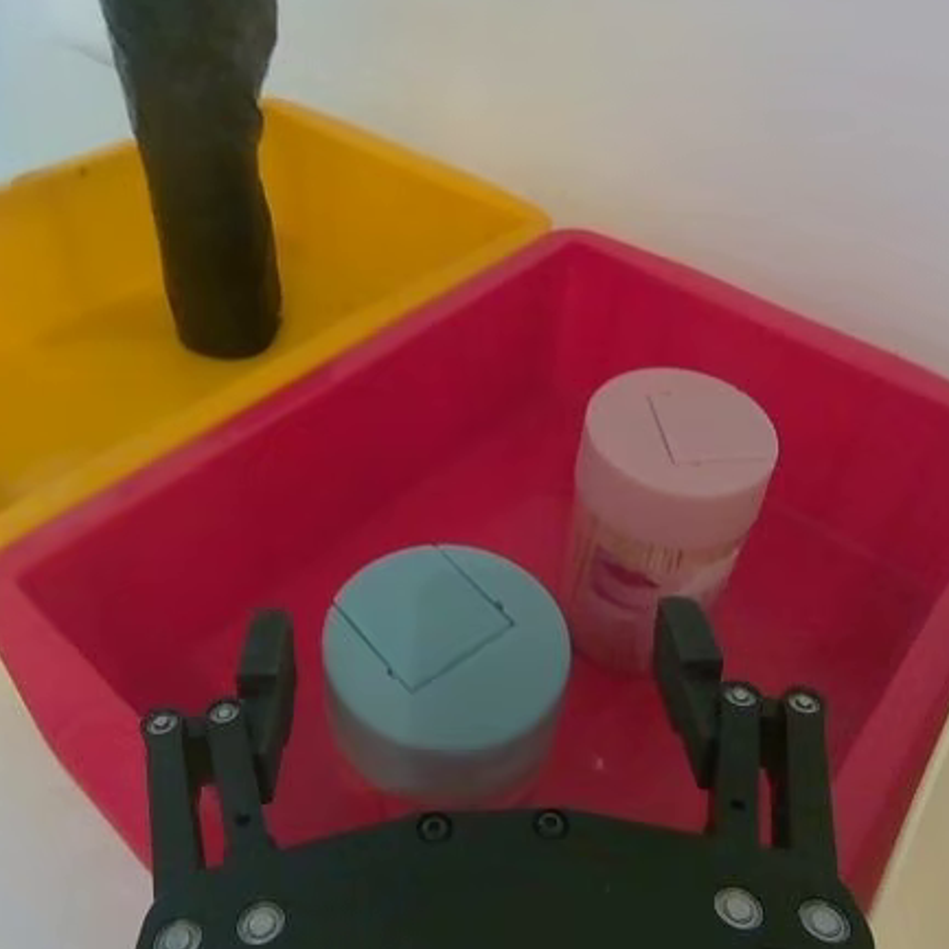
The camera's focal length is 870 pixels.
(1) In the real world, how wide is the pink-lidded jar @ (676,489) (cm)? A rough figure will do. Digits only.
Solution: 4
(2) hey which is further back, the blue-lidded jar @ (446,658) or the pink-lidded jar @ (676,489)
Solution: pink-lidded jar
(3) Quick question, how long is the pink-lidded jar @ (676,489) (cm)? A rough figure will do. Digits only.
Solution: 9
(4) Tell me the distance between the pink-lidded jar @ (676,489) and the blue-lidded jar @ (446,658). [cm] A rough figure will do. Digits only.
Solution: 7
